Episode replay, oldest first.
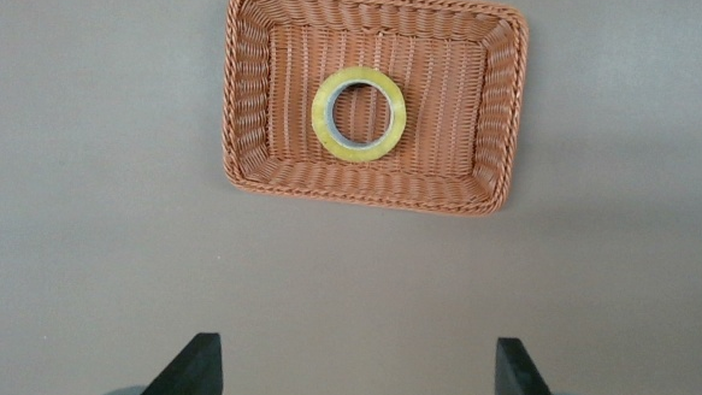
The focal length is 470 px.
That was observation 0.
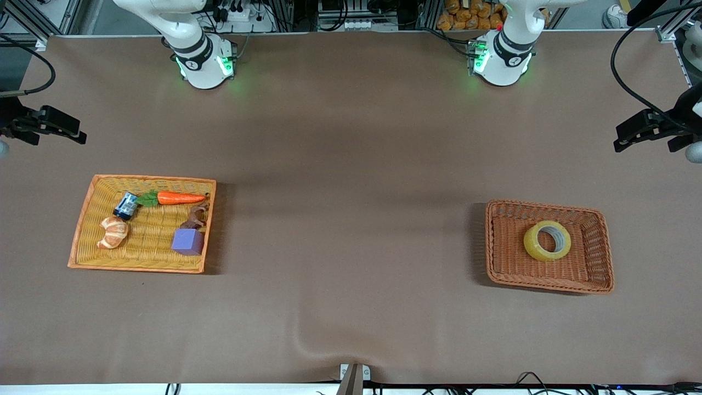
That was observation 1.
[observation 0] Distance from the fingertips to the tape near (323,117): 42.8 cm.
